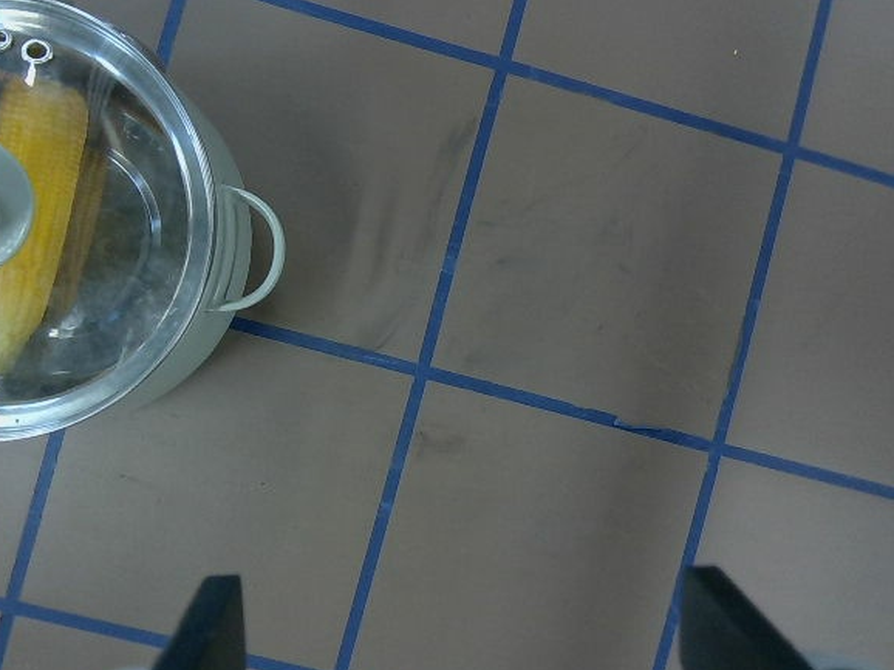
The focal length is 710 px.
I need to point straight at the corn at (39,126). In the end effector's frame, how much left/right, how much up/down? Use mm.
left by 227 mm, up by 148 mm
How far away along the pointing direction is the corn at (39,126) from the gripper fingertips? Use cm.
27.7 cm
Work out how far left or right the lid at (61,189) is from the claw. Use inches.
left by 8.6 in
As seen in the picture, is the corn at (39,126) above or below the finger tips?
above
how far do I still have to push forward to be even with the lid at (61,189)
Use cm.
28.2 cm
